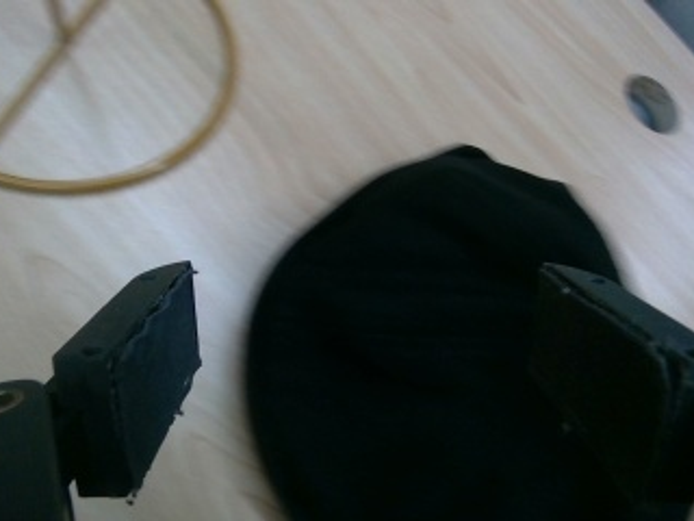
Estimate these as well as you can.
Which of the two, the spot at pixel (614, 426) or the spot at pixel (31, 354), is further from the camera?
=> the spot at pixel (31, 354)
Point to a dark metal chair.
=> I don't see a dark metal chair.
Give a pixel on the cap, and its distance along the optical axis in metres.
=> (426, 359), 0.224 meters
